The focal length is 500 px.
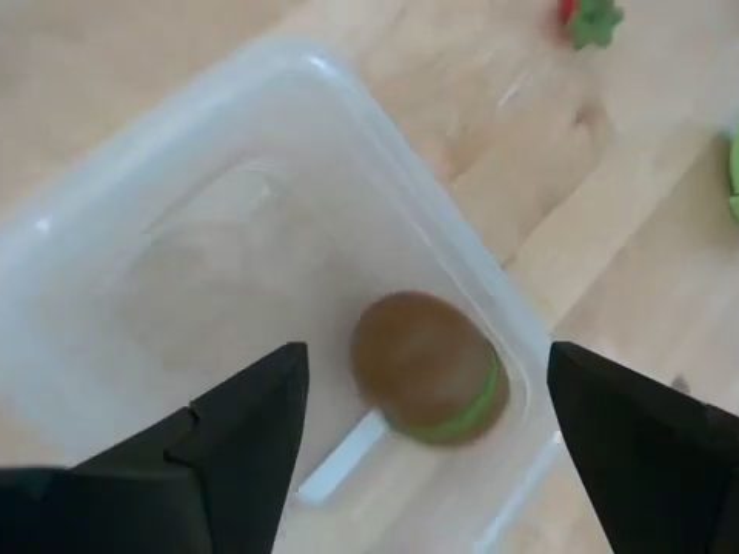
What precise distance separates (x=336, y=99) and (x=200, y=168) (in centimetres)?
6.1

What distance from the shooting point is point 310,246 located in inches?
7.86

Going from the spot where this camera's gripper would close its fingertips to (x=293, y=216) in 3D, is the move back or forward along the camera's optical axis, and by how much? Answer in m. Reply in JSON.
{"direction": "forward", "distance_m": 0.088}

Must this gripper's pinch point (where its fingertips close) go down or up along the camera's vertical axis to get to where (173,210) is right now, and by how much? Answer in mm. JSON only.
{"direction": "up", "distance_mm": 44}

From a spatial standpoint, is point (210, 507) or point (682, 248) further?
point (682, 248)

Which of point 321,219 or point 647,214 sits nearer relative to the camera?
point 321,219

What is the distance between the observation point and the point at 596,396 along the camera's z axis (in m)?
0.08

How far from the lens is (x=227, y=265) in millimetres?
187

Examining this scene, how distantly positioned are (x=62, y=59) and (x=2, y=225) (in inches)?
2.24

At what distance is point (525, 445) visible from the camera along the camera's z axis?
246mm

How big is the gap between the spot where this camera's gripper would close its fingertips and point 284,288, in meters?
0.10

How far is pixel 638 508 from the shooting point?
0.241ft

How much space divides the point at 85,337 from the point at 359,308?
9.9 cm

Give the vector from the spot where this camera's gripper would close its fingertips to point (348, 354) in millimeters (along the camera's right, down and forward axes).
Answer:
(-23, 12, 98)

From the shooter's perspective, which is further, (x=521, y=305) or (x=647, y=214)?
(x=647, y=214)

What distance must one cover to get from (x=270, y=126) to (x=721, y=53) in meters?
0.29

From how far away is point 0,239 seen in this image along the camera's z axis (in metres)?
0.16

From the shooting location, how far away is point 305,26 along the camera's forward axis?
19.7 centimetres

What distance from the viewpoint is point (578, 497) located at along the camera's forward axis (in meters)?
0.26

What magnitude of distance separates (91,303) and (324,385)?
8.9cm

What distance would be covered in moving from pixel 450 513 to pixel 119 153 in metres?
0.20

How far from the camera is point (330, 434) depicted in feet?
0.67

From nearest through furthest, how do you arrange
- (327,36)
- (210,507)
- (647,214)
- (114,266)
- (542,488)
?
(210,507) < (114,266) < (327,36) < (542,488) < (647,214)

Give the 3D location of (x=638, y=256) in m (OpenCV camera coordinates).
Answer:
(0.152, -0.012, 0.275)

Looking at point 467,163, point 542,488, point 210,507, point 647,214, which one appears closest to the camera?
point 210,507

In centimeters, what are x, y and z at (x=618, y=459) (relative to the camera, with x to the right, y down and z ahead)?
(4.0, 2.9, 7.8)

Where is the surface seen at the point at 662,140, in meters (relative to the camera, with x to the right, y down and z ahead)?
(0.170, -0.079, 0.281)
